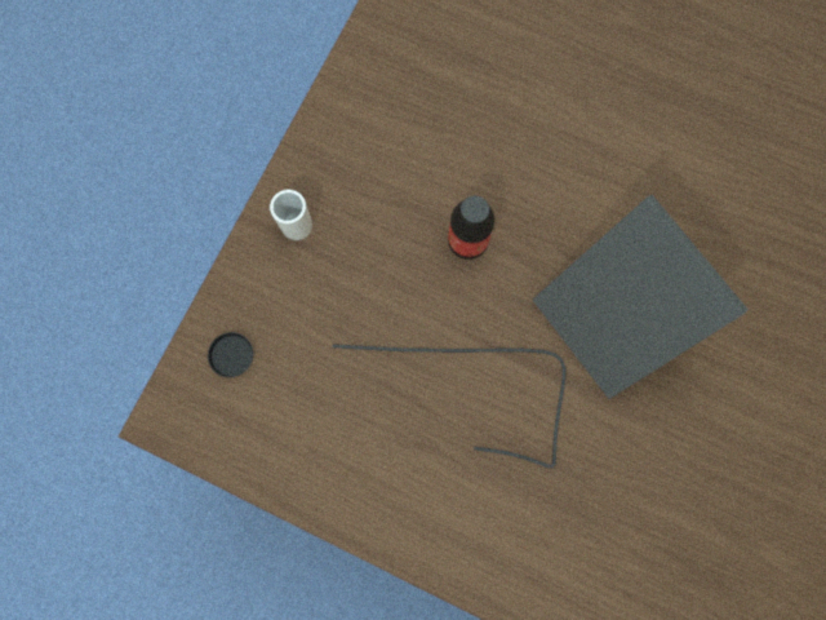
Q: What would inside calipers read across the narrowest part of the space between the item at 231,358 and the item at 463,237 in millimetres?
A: 262
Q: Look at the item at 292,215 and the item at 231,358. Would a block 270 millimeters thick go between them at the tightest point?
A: no
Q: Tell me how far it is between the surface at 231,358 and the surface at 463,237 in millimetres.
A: 305
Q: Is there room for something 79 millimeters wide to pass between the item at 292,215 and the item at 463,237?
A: yes
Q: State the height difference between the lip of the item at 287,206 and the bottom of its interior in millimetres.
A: 63
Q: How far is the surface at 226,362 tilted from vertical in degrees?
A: 90
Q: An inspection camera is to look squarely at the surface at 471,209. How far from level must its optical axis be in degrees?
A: 90
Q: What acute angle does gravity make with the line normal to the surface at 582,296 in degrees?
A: 56
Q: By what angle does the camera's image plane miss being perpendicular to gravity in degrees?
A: 12
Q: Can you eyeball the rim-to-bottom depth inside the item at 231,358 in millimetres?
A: 8
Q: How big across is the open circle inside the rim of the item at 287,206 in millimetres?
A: 35
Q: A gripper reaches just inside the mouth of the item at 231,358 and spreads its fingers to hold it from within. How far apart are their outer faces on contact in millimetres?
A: 51
